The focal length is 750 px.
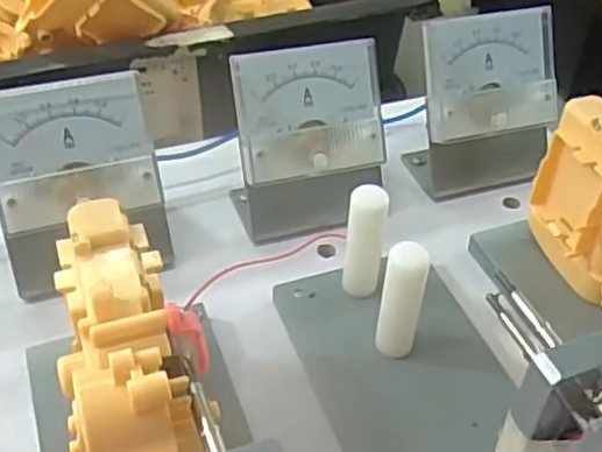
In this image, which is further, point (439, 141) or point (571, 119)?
point (439, 141)

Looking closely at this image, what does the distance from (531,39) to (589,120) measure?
8.6 cm

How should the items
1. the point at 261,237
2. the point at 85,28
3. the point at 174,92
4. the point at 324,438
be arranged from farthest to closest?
the point at 174,92
the point at 85,28
the point at 261,237
the point at 324,438

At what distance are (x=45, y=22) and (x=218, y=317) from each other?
0.212 meters

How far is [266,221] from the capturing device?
337mm

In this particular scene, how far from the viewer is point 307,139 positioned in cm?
32.8

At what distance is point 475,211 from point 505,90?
6.0 centimetres

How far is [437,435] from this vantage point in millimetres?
250

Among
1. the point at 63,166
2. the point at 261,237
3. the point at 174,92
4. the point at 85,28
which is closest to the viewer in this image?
the point at 63,166

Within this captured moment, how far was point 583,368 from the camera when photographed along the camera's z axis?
20.5 centimetres

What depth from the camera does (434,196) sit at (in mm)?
368

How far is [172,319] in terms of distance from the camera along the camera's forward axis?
0.669 feet

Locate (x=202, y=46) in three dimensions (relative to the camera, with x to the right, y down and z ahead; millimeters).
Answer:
(-57, -104, 432)

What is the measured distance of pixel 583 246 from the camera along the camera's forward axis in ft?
0.983

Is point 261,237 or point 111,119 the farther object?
point 261,237

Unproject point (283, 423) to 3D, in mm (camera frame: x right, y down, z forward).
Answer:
(-6, 73, 277)

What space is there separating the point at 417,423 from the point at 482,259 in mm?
110

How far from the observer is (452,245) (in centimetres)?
34.8

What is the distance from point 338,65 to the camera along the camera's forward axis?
1.087 feet

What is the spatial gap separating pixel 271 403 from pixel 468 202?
0.149 metres

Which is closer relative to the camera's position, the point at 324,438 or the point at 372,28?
the point at 324,438

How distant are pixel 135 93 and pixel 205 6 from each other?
8.10 inches

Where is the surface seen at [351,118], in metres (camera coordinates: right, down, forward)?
(0.023, -0.048, 0.336)
